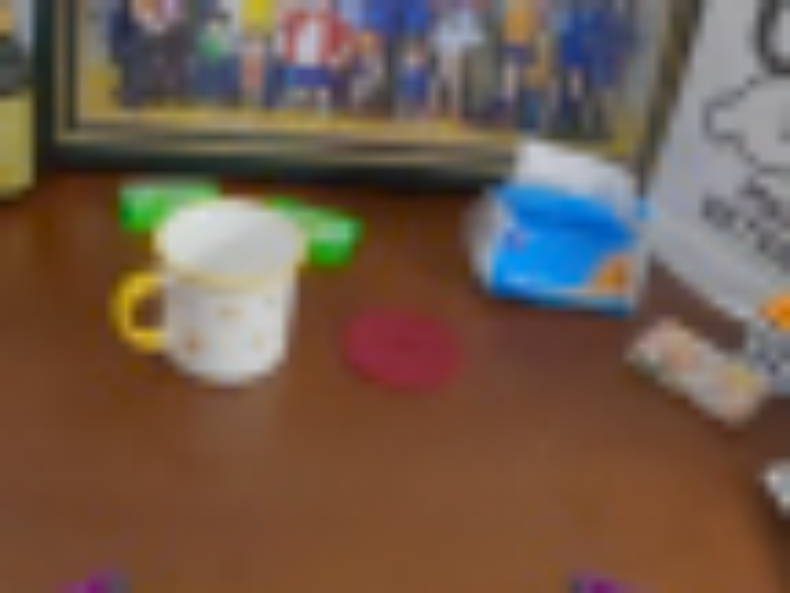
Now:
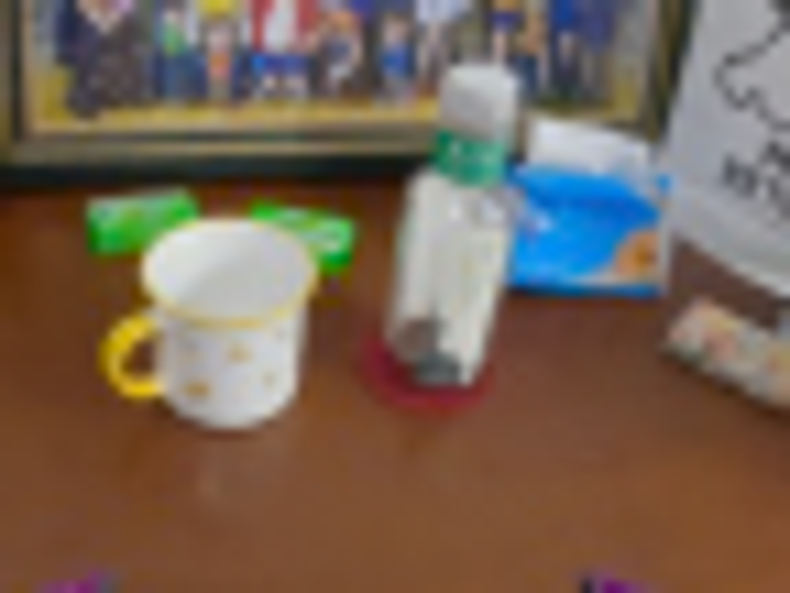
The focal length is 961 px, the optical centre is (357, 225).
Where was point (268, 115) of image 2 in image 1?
[294, 122]
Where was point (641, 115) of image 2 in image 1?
[638, 152]
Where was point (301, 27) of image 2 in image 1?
[329, 45]
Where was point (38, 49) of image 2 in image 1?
[93, 45]
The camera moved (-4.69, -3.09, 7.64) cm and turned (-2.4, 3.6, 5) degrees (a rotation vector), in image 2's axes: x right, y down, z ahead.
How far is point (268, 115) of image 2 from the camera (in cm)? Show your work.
Match in image 1: (294, 122)
Lens distortion: small
Corrected for the turn = (294, 122) rotated by (2.4, -3.6, -5) degrees = (222, 89)
Parallax in x = 222 - 268 = -46 px
Pixels from centre = 222 - 357 = -135 px
Depth = (focal length * move right - pixels from centre * move ahead) / parallax = (961 * (-4.69) - (-135) * 7.64) / (-46) = (-4507.09 - (-1031.4)) / (-46) = -3475.69 / (-46) = 75.6 cm
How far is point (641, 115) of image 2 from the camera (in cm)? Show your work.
Match in image 1: (638, 152)
Lens distortion: too large to triangulate
Depth: about 83.3 cm
